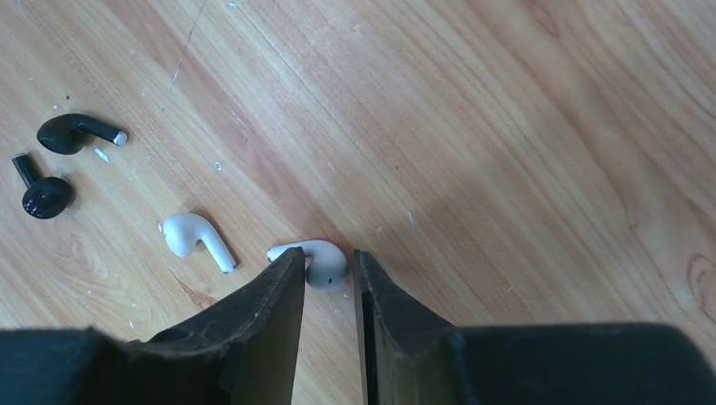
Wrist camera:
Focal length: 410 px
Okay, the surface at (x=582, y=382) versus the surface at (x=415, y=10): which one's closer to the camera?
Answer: The surface at (x=582, y=382) is closer.
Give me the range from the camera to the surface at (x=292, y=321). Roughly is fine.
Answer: I'd say 12 centimetres.
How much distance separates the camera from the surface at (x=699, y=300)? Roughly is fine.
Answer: 13 centimetres, roughly.
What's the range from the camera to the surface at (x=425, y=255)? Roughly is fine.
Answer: It's about 15 centimetres away.
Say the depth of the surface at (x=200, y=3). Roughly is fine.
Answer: Around 14 centimetres.
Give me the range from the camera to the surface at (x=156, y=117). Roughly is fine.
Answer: 16 centimetres, roughly.
